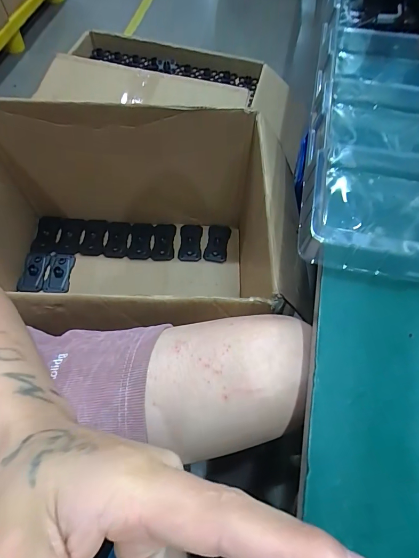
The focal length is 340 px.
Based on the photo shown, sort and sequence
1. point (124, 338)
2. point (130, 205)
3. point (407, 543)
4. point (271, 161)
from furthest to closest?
1. point (130, 205)
2. point (271, 161)
3. point (124, 338)
4. point (407, 543)

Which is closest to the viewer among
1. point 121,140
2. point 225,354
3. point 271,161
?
point 225,354

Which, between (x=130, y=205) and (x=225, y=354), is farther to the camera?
(x=130, y=205)

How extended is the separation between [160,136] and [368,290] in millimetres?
589

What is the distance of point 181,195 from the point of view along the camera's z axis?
823mm

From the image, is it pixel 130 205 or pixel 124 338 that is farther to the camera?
pixel 130 205

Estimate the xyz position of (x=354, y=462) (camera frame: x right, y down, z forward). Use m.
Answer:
(0.091, 0.115, 0.213)

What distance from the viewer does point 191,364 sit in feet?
0.911

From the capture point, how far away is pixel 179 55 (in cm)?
111.2

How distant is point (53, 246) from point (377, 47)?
2.647 ft

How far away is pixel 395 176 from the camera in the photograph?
318 mm

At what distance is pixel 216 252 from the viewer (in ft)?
2.960

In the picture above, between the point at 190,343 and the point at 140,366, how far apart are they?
46mm

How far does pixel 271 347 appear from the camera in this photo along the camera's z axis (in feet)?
0.886

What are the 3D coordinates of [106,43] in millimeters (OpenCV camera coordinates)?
(-349, -797, 1149)

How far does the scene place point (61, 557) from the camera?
10.8 centimetres

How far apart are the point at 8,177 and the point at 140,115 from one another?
38.1 cm

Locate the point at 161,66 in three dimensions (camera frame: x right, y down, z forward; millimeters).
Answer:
(-158, -697, 1115)

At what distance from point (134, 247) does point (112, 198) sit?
0.134 meters

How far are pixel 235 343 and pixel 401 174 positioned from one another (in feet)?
0.722

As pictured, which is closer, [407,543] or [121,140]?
[407,543]

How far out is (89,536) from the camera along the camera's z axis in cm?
10.8

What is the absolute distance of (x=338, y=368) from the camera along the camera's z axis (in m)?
0.238
